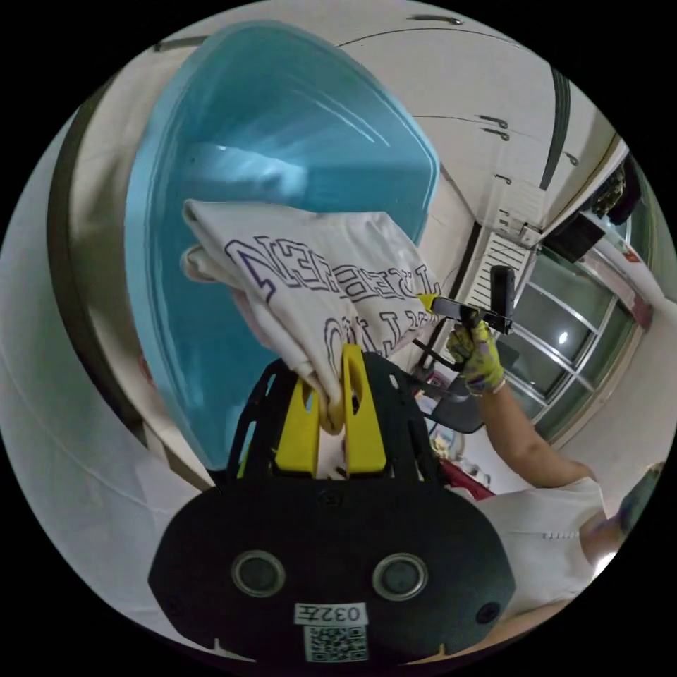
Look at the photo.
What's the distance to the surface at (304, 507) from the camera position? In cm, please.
4.4 centimetres.
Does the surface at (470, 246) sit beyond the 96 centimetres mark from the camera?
Yes.
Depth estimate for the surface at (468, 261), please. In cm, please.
216.9 centimetres.
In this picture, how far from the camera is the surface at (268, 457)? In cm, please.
6.2 centimetres.
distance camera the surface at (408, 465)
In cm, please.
6.0 centimetres.
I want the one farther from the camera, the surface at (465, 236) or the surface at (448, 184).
The surface at (465, 236).
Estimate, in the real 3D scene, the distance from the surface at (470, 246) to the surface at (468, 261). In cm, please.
21.3 centimetres.
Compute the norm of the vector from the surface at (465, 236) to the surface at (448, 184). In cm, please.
113.1 centimetres.
